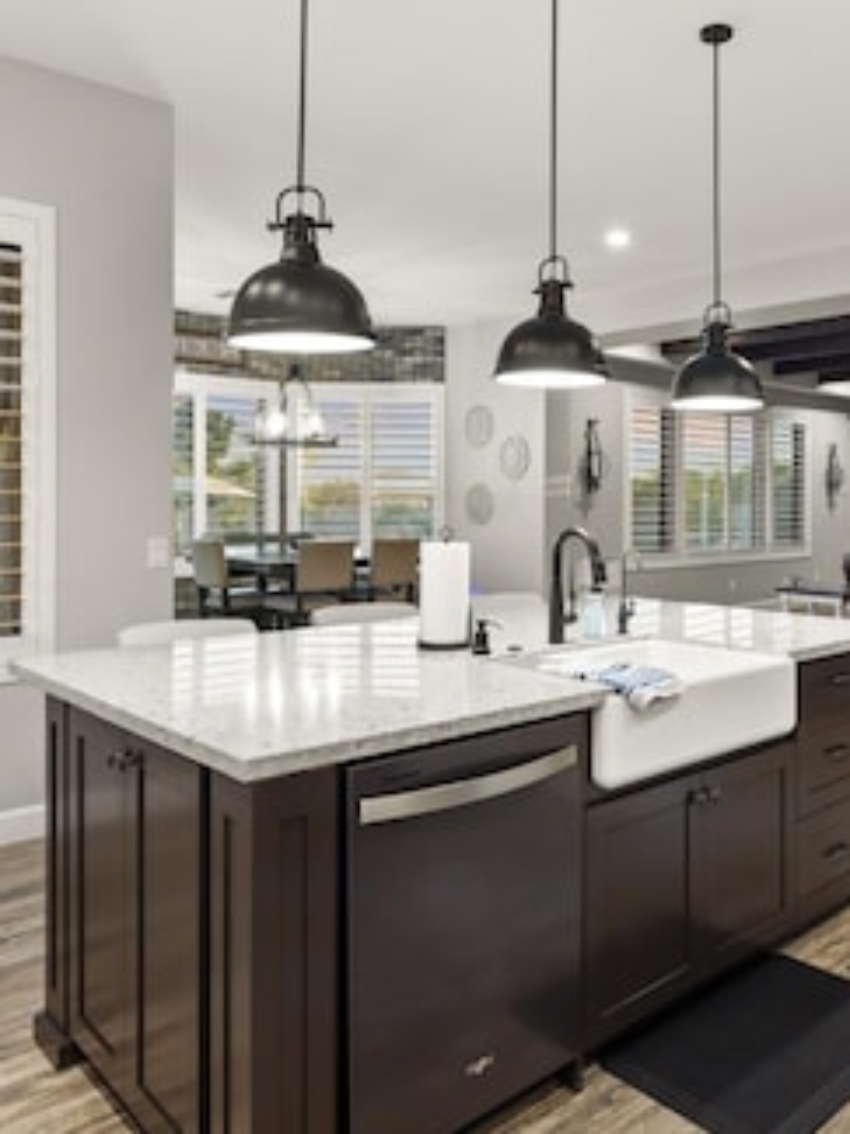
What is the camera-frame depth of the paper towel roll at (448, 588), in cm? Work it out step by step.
Edges: (442, 538), (444, 650)
Real span parallel to the image plane ~ 29.8 cm
Span in pixels = sqrt((444 - 442)**2 + (650 - 538)**2) = 112 px
Focal length ~ 960 px
Distance from the camera = focal length * real span / span in pixels = 960 * 29.8 / 112 = 255.4 cm
